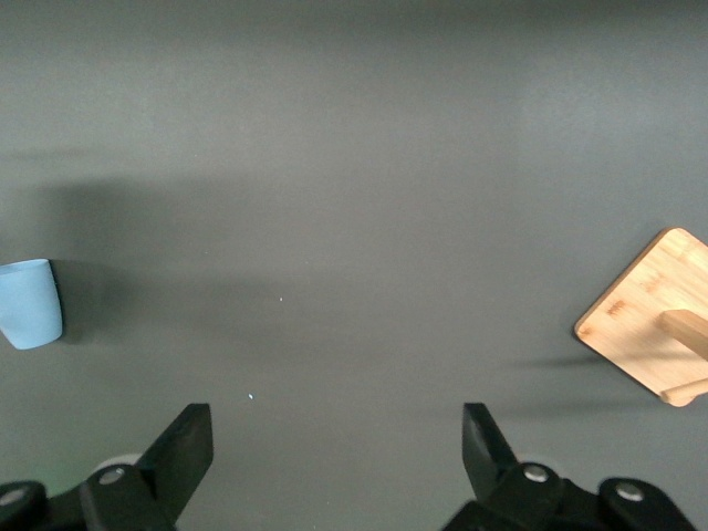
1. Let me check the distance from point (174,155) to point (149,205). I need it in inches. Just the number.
2.9
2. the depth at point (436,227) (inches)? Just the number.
19.8
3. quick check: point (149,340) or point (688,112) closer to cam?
point (688,112)
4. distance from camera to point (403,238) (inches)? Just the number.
20.2
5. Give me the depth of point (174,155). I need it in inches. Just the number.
20.8
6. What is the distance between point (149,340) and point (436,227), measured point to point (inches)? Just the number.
16.5
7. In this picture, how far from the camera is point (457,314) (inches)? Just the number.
20.6
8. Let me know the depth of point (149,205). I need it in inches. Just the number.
21.6
